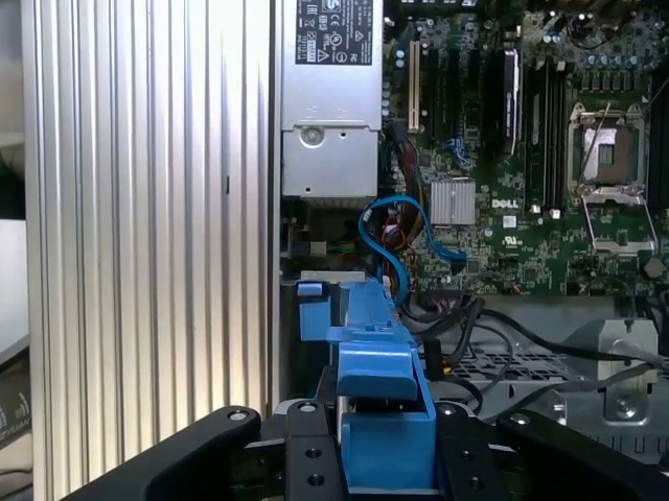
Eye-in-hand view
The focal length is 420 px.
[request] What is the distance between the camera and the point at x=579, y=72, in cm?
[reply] Close to 41.1 cm.
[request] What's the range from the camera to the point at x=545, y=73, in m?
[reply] Close to 0.400 m.
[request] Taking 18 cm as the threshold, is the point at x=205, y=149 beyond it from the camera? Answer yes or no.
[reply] yes
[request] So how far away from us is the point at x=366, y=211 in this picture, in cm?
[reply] Maybe 32.2 cm.
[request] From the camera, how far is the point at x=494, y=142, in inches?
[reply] It's about 14.5 in away.
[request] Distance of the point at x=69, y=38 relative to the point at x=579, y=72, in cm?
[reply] Roughly 53.0 cm.
